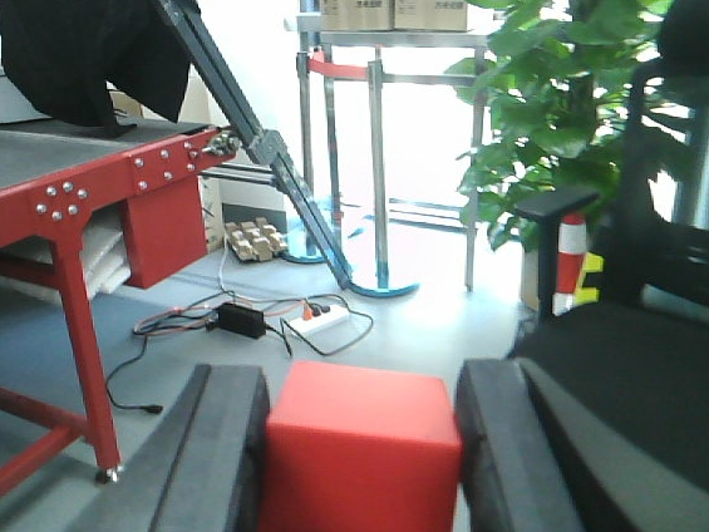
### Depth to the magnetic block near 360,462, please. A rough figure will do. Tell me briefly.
It's roughly 0.1 meters from the lens.

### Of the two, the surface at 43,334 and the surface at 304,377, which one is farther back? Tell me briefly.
The surface at 43,334 is farther.

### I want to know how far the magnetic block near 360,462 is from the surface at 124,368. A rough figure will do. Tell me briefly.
They're about 2.0 meters apart.

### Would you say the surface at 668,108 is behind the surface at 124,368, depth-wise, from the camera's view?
no

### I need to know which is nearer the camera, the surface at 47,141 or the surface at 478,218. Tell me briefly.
The surface at 47,141 is closest.

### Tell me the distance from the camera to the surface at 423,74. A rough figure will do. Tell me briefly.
Close to 2.1 meters.

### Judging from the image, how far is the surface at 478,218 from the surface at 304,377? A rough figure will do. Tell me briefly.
I get 2.1 meters.

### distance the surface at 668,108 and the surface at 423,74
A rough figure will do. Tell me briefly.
The distance is about 1.0 meters.

